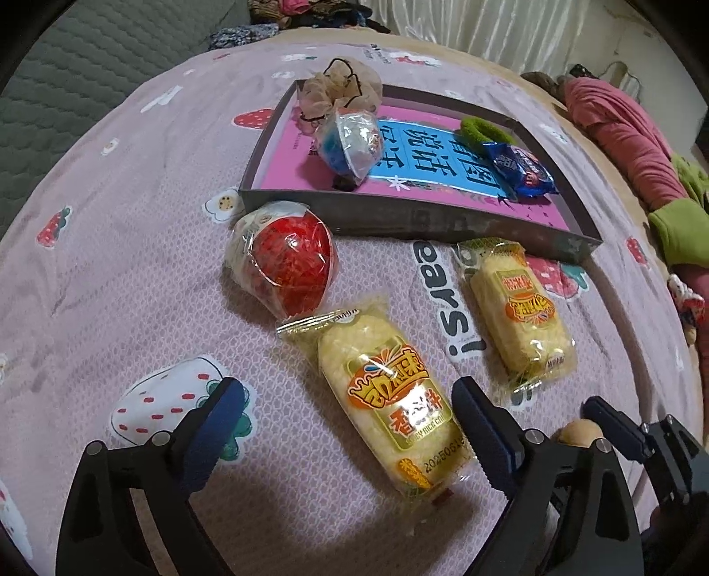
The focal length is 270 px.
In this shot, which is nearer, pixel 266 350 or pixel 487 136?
pixel 266 350

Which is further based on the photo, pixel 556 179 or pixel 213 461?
pixel 556 179

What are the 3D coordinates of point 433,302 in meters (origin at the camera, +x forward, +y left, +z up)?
(0.154, -0.048, 0.001)

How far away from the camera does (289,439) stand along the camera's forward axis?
0.352 ft

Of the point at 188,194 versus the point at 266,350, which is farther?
the point at 188,194

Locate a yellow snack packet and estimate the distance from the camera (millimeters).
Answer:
(390, 399), 97 millimeters

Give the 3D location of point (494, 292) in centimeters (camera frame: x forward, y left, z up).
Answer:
(13.7, -8.0, 0.6)

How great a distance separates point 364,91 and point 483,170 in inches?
5.54

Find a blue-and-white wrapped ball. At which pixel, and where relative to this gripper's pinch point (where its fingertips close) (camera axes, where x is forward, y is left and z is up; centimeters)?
[350,146], offset (2.9, 0.0, 13.8)

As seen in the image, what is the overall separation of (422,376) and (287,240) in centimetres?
7.9

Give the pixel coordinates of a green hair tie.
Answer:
(483, 131)

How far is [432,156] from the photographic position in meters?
0.22

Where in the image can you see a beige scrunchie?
(341,89)

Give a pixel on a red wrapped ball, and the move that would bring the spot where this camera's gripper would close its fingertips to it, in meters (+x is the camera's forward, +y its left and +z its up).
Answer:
(288, 262), offset (-0.019, 0.025, 0.052)

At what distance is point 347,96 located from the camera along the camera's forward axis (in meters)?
0.22

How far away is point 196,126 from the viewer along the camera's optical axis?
8.90 inches

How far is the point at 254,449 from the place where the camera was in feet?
0.34

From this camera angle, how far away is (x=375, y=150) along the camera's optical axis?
166 millimetres

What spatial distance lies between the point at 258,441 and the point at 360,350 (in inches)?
2.40

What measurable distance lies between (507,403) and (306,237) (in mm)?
131

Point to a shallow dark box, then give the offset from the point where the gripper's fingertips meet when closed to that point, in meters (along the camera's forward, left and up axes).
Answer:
(399, 217), offset (0.032, -0.031, 0.088)

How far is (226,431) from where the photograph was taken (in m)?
0.09

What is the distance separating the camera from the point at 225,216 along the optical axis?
167 millimetres
